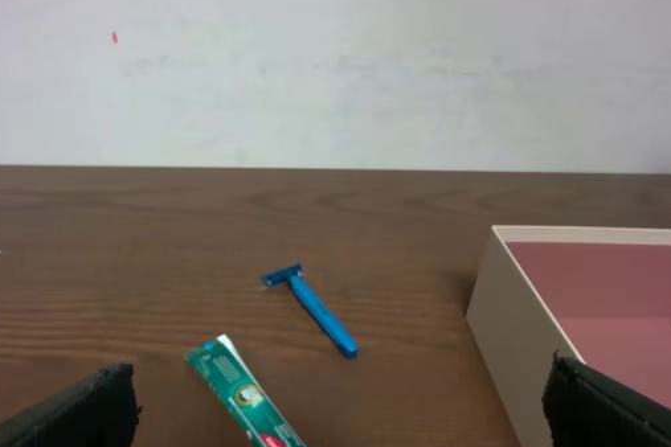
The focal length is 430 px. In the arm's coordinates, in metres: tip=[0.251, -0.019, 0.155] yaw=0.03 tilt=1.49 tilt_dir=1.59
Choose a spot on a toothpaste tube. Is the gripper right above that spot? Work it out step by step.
Toothpaste tube: pixel (248, 405)
Spot straight below the gripper: below the image
Offset right in the image ≈ -0.039 m
Offset up in the image ≈ 0.107 m
Image right, in the arm's axes = (cos(yaw), sin(yaw)) = (cos(0.03), sin(0.03)) = (1.000, 0.030)
Image up, in the arm's axes = (-sin(yaw), cos(yaw)) = (-0.030, 1.000)
Move = offset right × image right + offset up × image up = -0.039 × (1.000, 0.030) + 0.107 × (-0.030, 1.000) = (-0.042, 0.106) m
New position = tip + move = (0.251, -0.019) + (-0.042, 0.106) = (0.209, 0.087) m
Length of the move = √((-0.042)² + 0.106²) = 0.114 m
Lined up (within 0.02 m)? 0.114 ≥ 0.02, so no
